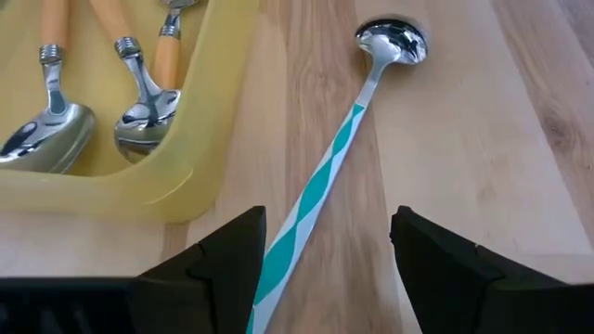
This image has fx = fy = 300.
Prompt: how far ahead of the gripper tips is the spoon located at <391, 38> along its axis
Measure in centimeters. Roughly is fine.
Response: 9 cm.

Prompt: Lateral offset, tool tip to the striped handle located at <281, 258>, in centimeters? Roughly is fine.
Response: About 2 cm left.

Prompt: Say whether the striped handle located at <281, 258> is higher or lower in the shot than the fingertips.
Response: In the shot, the striped handle located at <281, 258> appears lower than the fingertips.

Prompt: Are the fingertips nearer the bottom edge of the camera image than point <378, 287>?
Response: No.

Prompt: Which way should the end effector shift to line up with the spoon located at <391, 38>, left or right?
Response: The answer is right.

